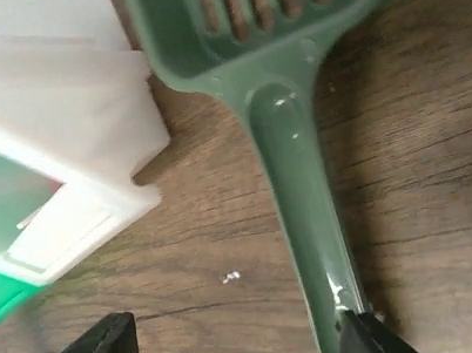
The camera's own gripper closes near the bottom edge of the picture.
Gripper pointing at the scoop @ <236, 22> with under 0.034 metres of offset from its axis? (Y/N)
N.

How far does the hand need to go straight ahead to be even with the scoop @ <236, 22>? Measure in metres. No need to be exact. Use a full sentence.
The scoop @ <236, 22> lies ahead of the gripper tips, along the gripper axis, by 0.09 metres.

